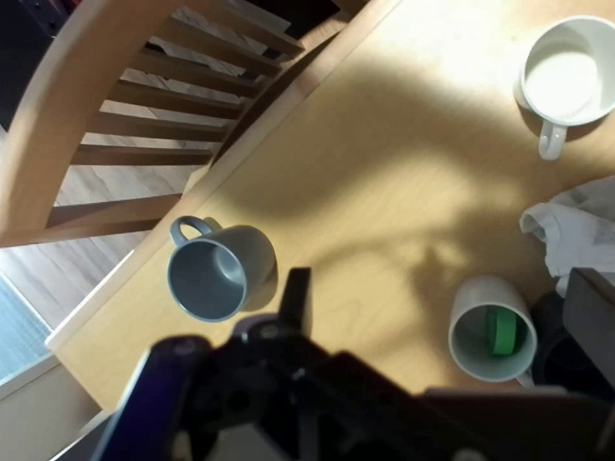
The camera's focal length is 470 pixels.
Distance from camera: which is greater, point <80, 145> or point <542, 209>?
point <80, 145>

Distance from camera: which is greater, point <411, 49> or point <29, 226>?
point <29, 226>

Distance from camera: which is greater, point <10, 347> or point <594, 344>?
point <10, 347>

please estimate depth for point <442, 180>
47 centimeters

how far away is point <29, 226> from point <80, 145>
11 centimeters

